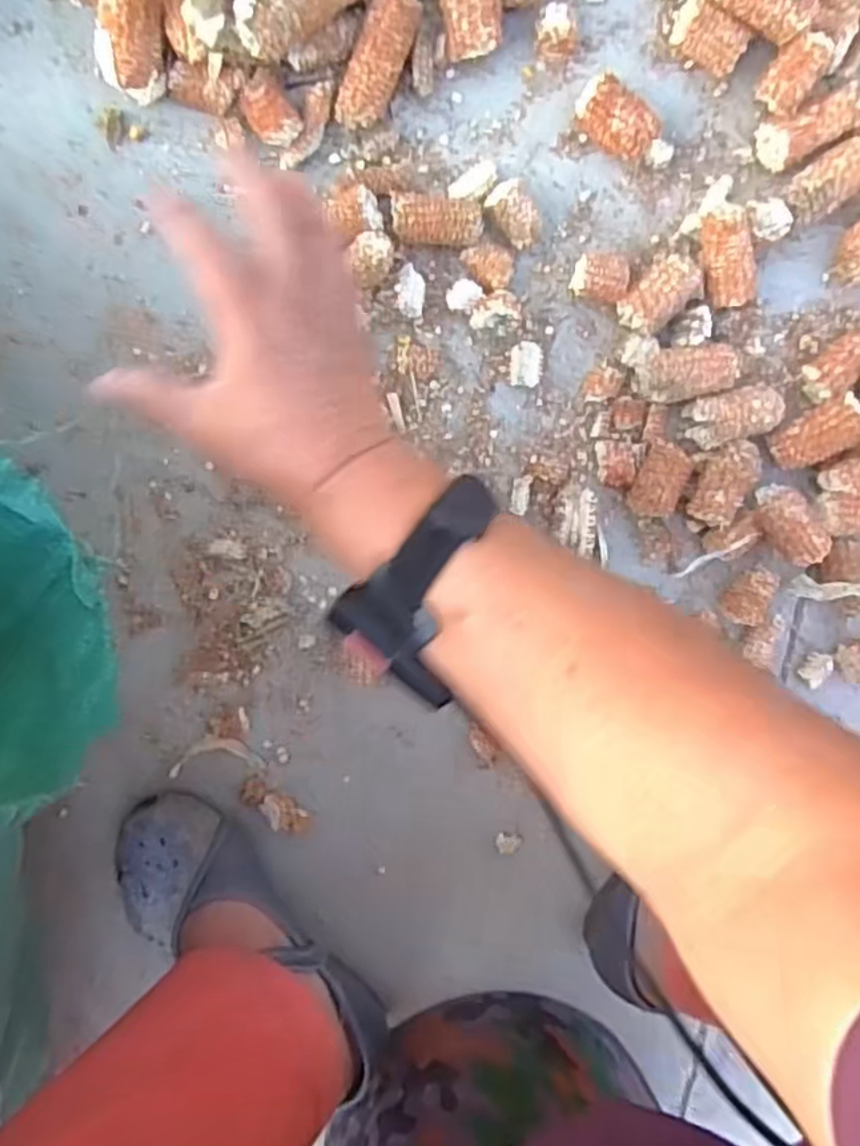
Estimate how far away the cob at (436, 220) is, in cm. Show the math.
Opposite edges: (390, 217), (483, 223)
Physical span ≈ 5.7 cm
Apparent span = √((483 − 390)² + (223 − 217)²) = 93 px
Focal length ≈ 760 px
Depth = focal length × physical span / apparent span = 760 × 5.7 / 93 = 46.6 cm
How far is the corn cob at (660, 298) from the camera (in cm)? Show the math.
Opposite edges: (619, 323), (695, 260)
Physical span ≈ 6.3 cm
Apparent span = √((695 − 619)² + (323 − 260)²) = 99 px
Depth = focal length × physical span / apparent span = 760 × 6.3 / 99 = 48.4 cm
